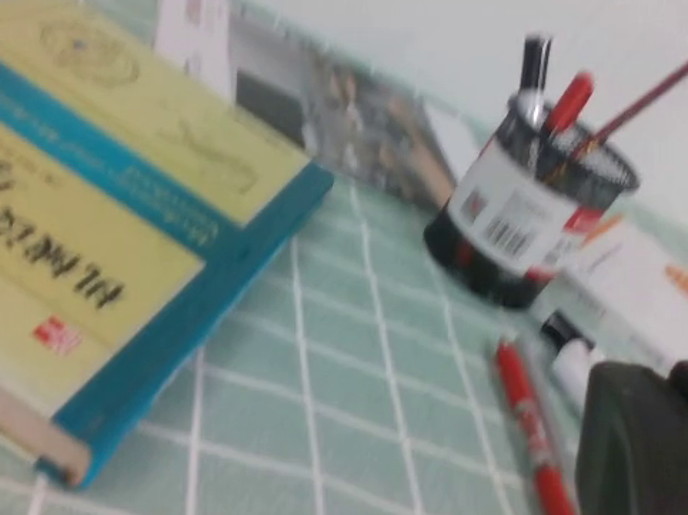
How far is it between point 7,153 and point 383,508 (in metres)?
0.212

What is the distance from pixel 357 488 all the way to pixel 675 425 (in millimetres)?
266

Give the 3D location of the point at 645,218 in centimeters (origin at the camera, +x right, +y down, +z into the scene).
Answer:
(30.6, -3.9, 88.6)

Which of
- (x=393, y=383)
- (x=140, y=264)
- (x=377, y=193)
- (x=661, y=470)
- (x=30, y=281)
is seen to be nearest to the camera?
(x=661, y=470)

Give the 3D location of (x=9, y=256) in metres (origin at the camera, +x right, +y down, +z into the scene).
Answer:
(-0.121, -0.001, 0.314)

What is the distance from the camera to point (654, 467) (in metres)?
0.085

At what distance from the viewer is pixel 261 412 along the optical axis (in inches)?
13.90

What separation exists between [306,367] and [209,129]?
0.530ft

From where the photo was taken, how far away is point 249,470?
0.324 meters

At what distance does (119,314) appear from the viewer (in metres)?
0.320

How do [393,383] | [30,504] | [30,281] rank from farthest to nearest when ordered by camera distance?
[393,383], [30,281], [30,504]

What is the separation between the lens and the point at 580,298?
0.623 metres

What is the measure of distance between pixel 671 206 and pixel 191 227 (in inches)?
26.06

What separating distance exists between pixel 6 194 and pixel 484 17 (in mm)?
574

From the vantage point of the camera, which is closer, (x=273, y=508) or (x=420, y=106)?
(x=273, y=508)

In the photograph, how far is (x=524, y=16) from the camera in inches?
31.81

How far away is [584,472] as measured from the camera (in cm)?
11.7

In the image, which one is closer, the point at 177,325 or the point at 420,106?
the point at 177,325

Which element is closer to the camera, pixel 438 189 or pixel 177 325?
pixel 177 325

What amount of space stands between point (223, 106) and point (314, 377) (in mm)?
199

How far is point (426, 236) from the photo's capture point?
575 mm

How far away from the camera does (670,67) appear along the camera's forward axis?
2.726 ft

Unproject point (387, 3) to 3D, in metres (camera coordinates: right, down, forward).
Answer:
(0.040, -0.237, 0.806)
